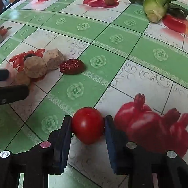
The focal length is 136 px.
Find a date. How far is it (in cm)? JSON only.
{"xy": [71, 66], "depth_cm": 16.2}
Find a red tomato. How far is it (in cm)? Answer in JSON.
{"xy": [87, 125], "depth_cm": 10.5}
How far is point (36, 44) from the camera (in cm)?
22.3
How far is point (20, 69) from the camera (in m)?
0.198
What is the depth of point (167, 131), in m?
0.114
